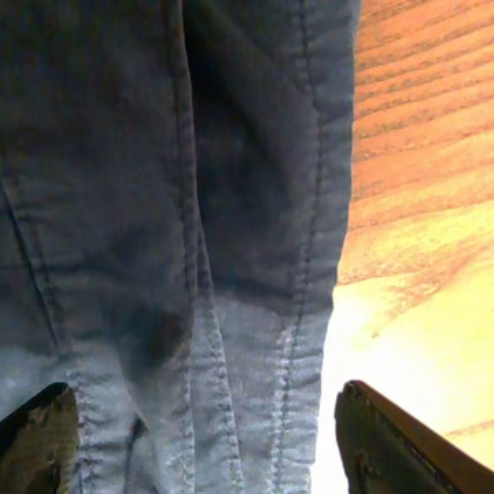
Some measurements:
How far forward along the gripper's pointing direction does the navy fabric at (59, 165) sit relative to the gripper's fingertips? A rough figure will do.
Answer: 0.03 m.
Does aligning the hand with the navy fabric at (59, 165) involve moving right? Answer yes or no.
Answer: No.
